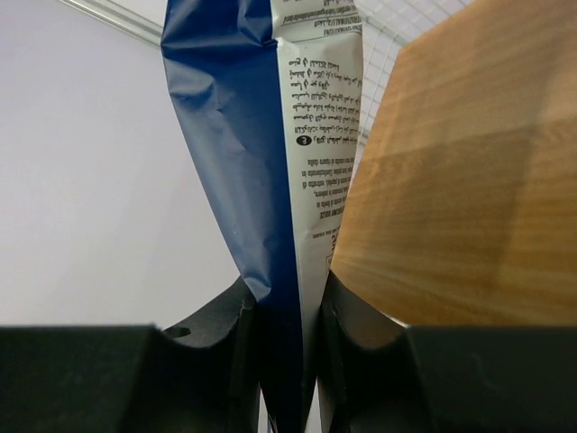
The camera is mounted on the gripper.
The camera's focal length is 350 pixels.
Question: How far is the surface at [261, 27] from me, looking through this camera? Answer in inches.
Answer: Around 2.9 inches.

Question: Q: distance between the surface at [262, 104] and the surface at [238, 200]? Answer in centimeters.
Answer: Looks like 2.4 centimeters.

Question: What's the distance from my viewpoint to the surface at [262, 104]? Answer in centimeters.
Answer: It's roughly 7.9 centimeters from the lens.

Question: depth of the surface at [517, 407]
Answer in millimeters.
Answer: Around 30 millimeters.

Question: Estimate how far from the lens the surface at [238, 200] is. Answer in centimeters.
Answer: About 8.8 centimeters.

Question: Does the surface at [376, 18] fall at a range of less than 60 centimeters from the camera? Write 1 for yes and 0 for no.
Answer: 1

